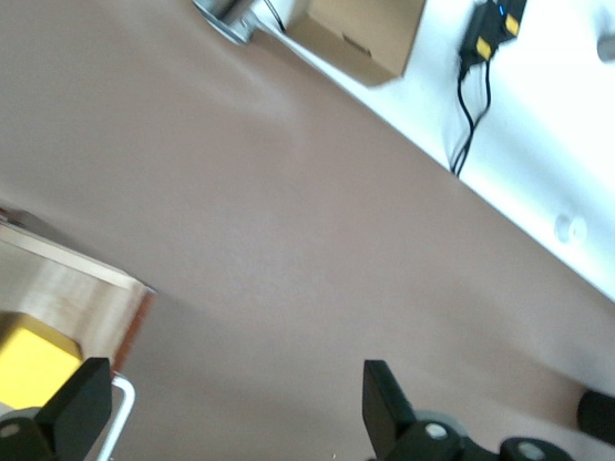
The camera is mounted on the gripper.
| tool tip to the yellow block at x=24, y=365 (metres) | 0.21 |
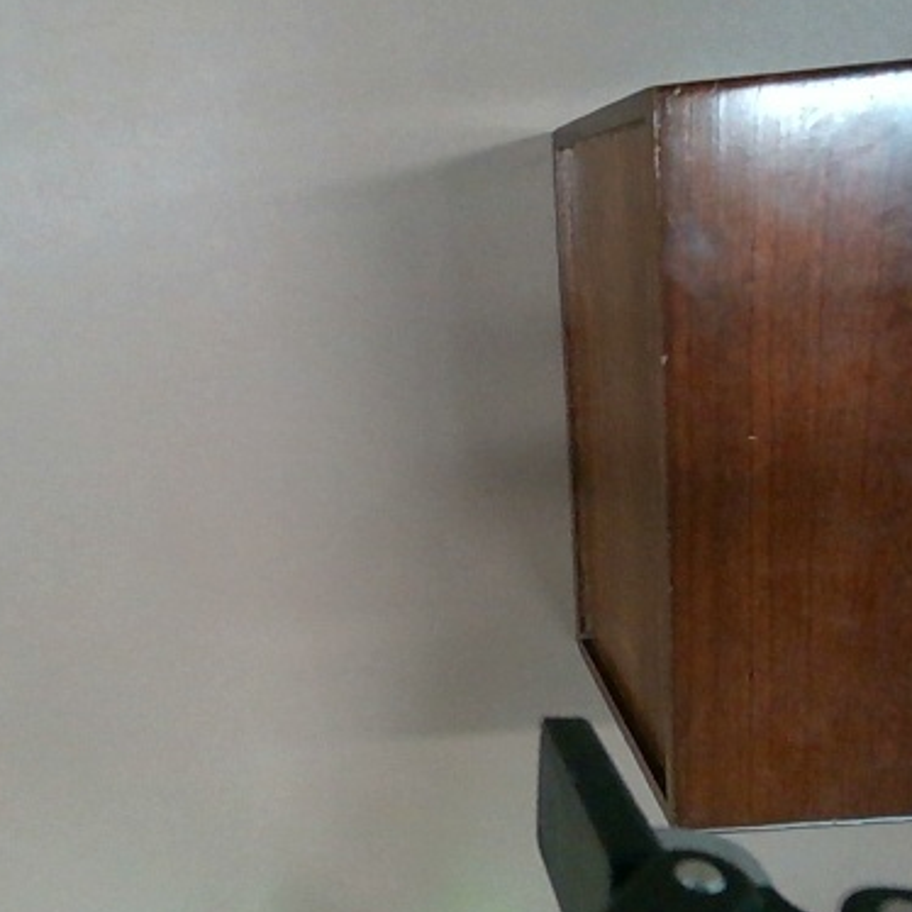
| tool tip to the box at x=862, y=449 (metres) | 0.35 |
